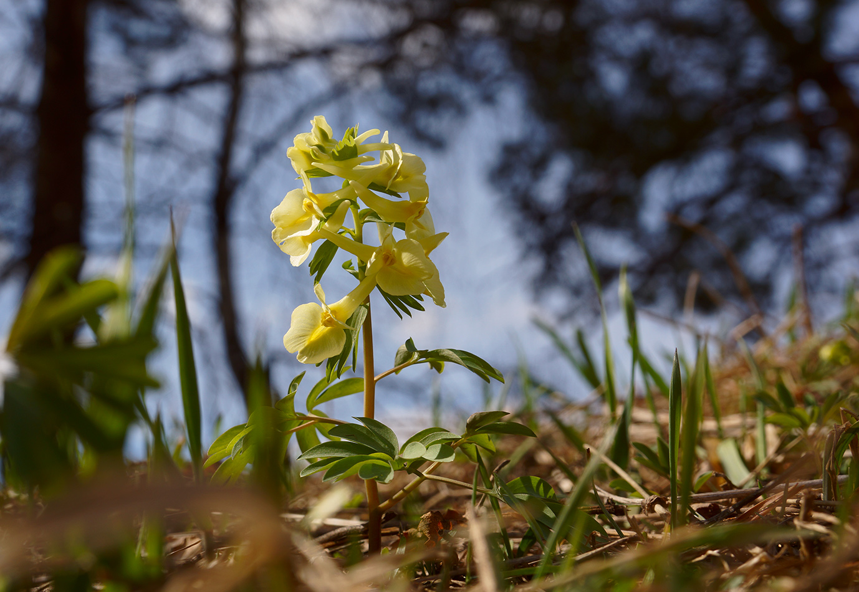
If I drew a straight line from the flower cluster at [330, 226] to the yellow flower at [397, 263], how long would it be, in cm? Just the number. 1.8
What distance is the point at [308, 326] from the camera at, in cm? Just the number. 12.9
What's the depth of the yellow petal at [389, 205] in this frame, in cm? Just the number. 13.5
Give me the depth of the yellow flower at [397, 263]. Give it in cm. Just the number. 12.6
What's the range from the camera to the flower cluster at [330, 226], in cm? Just the number. 13.1
From where this photo was taken, how far away is the point at [378, 276], in cm? Just the number. 12.5
How far back from the lens is the point at [414, 175], in cm? Just the number. 13.7
